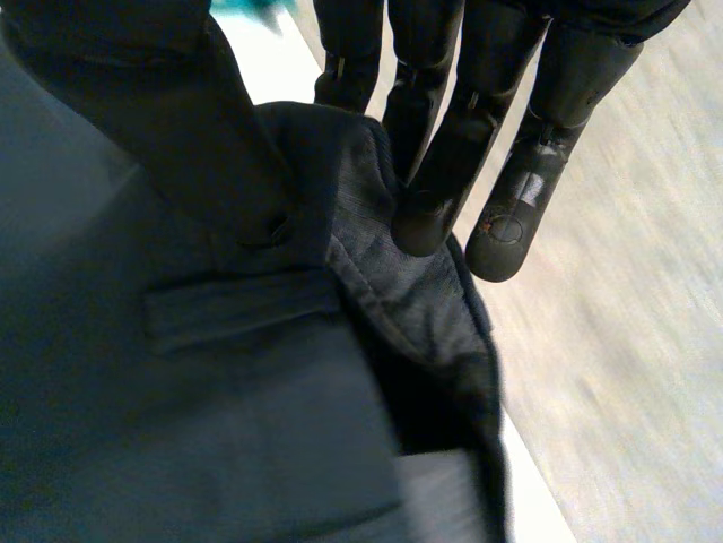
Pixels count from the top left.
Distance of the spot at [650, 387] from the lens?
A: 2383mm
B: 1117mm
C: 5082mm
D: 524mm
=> D: 524mm
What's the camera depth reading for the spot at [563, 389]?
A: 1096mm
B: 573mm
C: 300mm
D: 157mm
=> B: 573mm
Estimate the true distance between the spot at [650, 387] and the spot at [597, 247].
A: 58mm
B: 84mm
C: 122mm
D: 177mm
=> D: 177mm
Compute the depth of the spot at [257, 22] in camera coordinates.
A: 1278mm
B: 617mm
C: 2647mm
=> B: 617mm
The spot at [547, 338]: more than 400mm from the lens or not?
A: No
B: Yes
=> B: Yes
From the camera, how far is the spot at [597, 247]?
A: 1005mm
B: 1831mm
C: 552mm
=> C: 552mm
